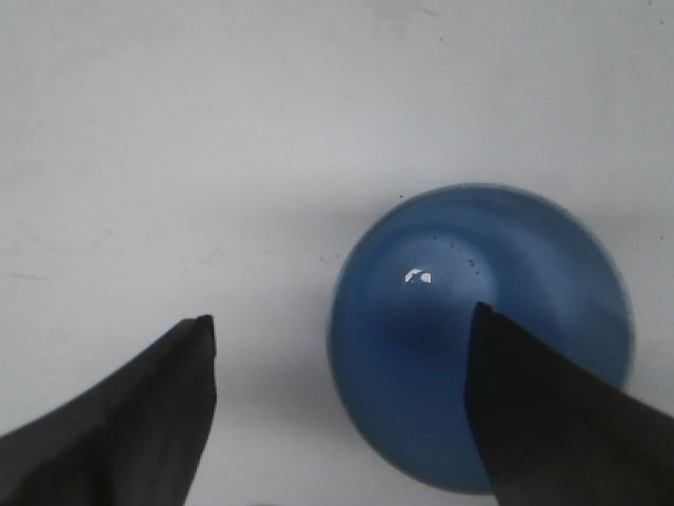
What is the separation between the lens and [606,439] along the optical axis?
2.75 inches

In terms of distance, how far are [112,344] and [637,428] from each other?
0.19 m

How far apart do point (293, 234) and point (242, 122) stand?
48 millimetres

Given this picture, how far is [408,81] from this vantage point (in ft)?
0.67

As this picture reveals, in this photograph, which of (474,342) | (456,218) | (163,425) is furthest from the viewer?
(456,218)

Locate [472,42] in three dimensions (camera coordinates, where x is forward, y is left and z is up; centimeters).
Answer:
(20.3, -5.3, 7.3)

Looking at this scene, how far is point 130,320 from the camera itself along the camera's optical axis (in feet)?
0.67

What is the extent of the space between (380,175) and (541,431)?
132mm

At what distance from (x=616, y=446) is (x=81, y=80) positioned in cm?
21.2

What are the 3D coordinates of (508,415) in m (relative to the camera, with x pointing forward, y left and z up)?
(0.097, -0.032, -0.035)

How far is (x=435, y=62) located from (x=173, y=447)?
0.17 meters

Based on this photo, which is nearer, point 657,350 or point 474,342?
point 474,342

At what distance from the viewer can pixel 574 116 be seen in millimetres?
202

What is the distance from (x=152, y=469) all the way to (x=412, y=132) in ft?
0.51

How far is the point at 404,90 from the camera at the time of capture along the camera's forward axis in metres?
0.20

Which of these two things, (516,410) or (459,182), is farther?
(459,182)

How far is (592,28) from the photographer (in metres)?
0.20

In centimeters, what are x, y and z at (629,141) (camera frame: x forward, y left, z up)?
(20.2, -11.3, 3.4)

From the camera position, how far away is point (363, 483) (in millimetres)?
204

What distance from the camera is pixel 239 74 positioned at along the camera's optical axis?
204 mm

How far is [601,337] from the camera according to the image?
159mm

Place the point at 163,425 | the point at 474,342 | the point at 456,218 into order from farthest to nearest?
the point at 456,218
the point at 474,342
the point at 163,425

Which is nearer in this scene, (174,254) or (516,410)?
(516,410)
